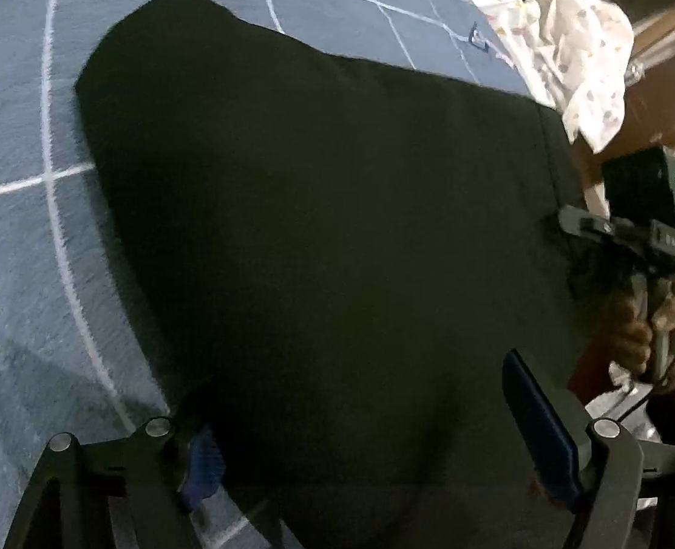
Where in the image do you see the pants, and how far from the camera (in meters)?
(320, 234), 0.130 meters

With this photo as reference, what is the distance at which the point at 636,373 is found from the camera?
238 millimetres

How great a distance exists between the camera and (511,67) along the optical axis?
0.430 metres

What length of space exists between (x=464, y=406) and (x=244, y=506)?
9.8cm

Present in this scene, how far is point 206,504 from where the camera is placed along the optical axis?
0.094 metres

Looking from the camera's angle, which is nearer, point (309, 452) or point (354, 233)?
point (309, 452)

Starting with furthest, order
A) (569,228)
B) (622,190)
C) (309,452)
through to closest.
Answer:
(622,190), (569,228), (309,452)

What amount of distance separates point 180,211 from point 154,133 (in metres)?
0.029

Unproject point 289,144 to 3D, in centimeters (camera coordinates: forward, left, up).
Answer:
(13.1, 1.9, 4.7)

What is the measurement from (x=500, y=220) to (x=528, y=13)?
2.922 ft

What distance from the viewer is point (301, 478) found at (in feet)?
0.352

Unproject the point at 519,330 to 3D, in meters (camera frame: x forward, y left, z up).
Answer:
(0.179, -0.095, -0.031)

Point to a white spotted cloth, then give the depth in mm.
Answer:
(575,45), 673 mm

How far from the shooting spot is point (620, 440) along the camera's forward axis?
5.8 centimetres

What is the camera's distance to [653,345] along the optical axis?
22.8 cm

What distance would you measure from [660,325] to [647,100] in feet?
12.803

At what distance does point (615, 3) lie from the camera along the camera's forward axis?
85.7 centimetres

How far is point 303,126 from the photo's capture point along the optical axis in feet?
0.448
